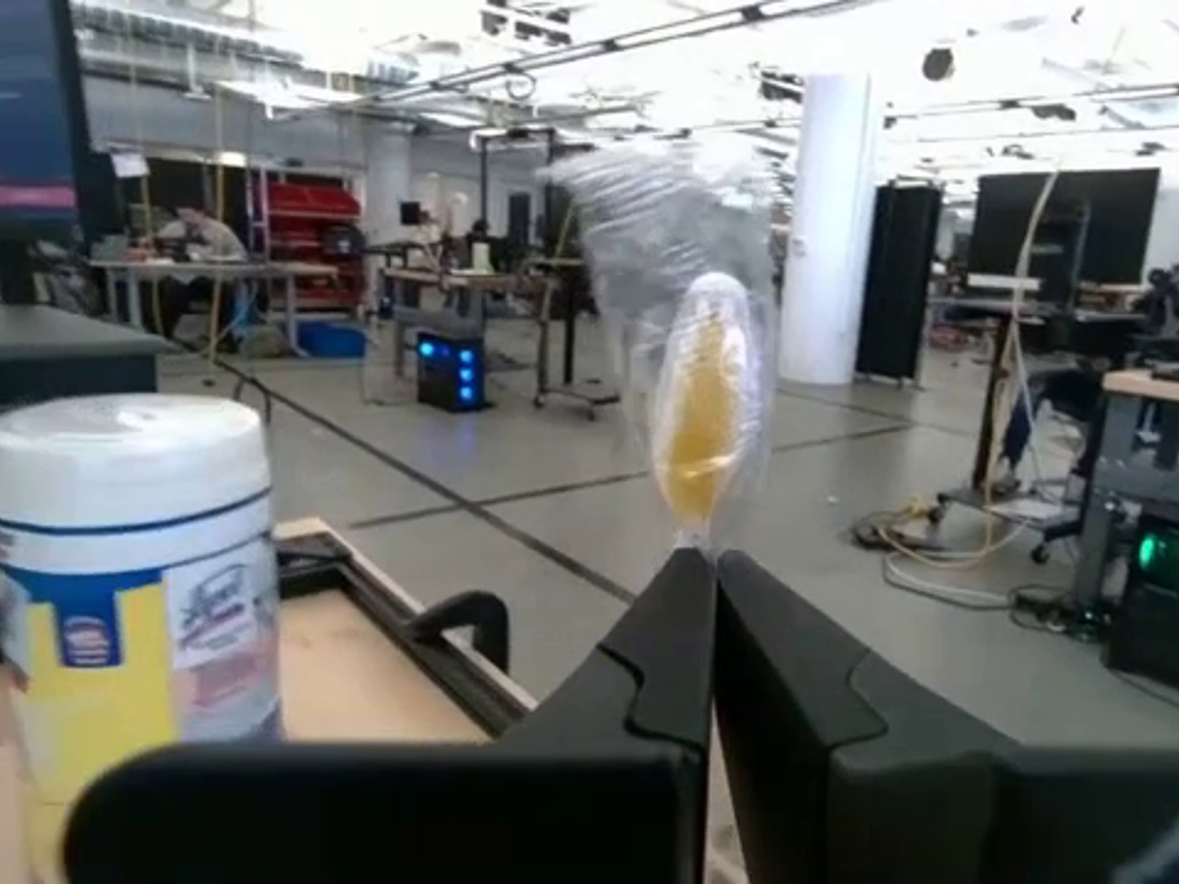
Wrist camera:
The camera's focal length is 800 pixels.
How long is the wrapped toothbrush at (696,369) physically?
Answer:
Approx. 4.9 centimetres.
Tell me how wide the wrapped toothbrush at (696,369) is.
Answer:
Approx. 2.3 centimetres.
